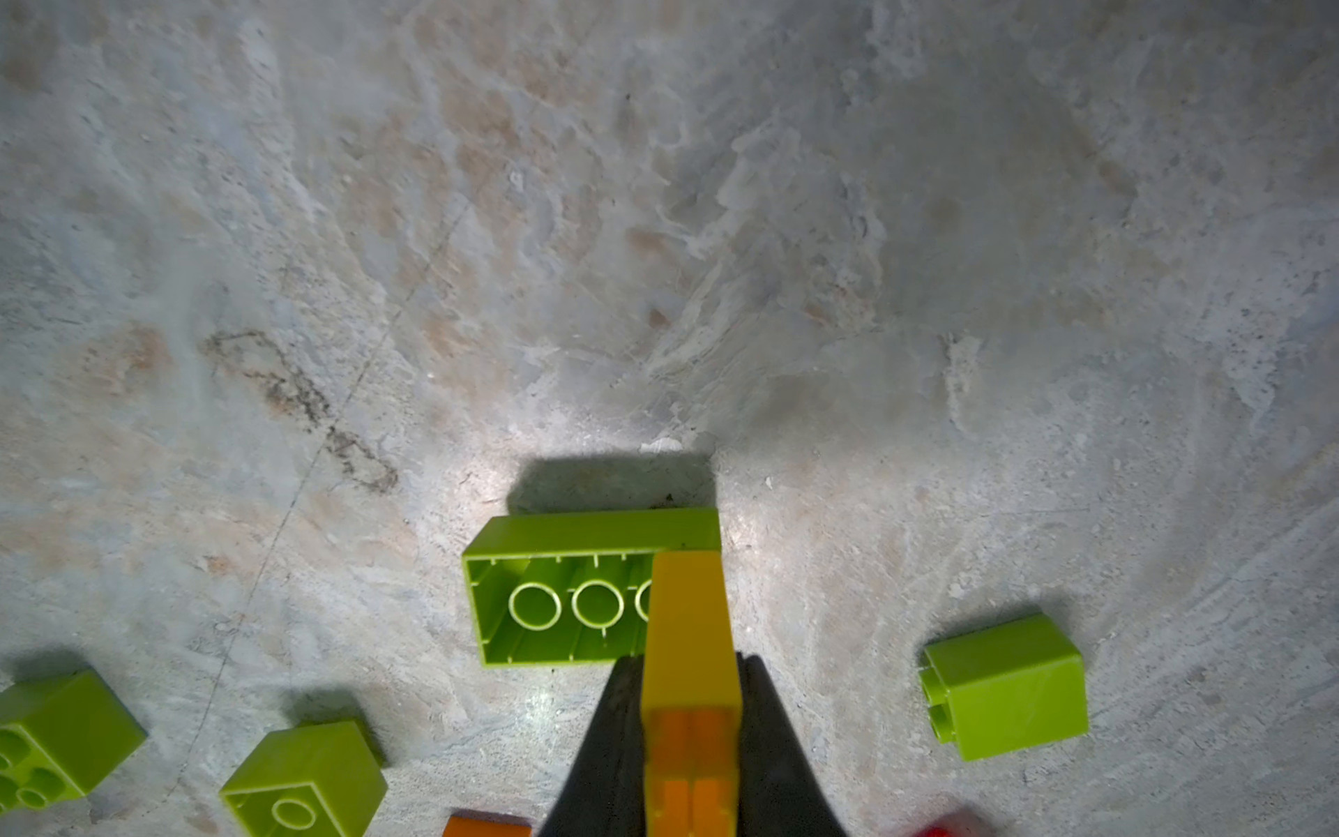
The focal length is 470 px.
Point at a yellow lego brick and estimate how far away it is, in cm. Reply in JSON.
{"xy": [690, 678], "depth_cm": 7.4}
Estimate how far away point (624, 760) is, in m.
0.07
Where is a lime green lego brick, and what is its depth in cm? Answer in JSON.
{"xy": [1001, 678], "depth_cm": 13.9}
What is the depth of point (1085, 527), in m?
0.14
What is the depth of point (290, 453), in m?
0.13
